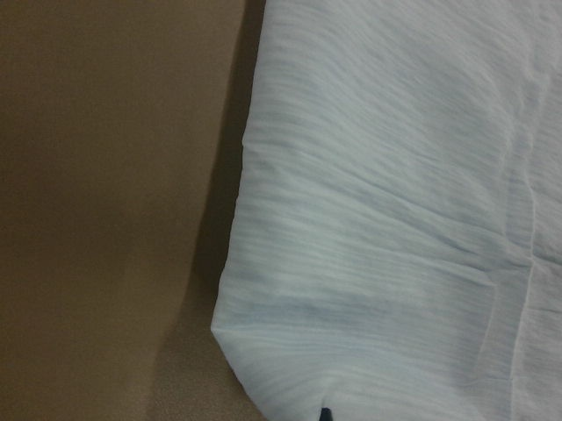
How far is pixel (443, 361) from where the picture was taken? 23.4 cm
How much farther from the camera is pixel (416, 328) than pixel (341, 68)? 3.6 cm
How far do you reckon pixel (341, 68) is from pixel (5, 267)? 16.0 cm
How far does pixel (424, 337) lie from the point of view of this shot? 22.7 cm
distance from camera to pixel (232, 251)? 16.8 cm
